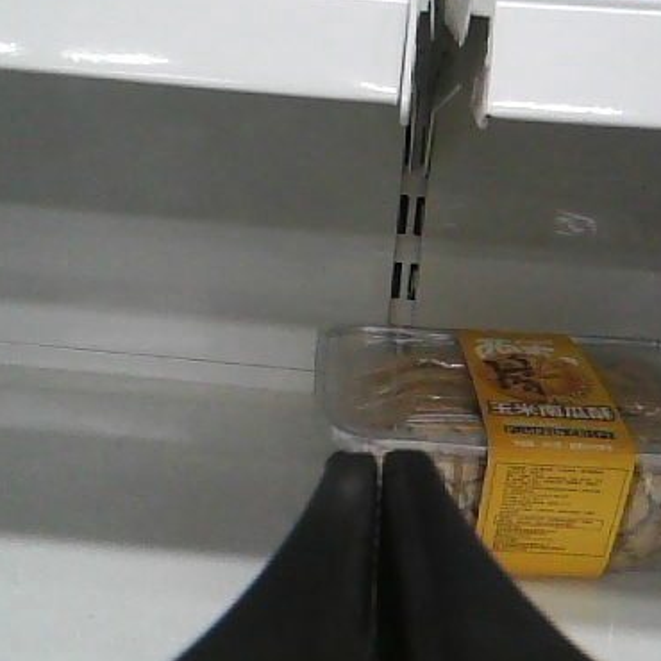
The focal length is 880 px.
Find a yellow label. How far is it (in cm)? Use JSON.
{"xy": [563, 452], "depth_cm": 43.0}
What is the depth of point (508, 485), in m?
0.436
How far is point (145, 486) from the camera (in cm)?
53.8
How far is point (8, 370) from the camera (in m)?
0.670
